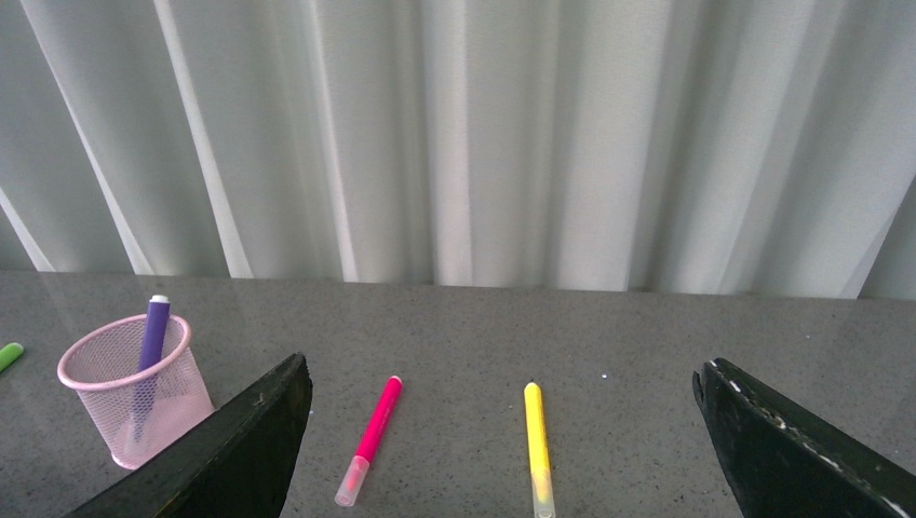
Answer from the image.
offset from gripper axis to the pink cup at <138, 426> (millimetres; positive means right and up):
[-255, -231]
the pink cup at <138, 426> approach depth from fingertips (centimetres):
19
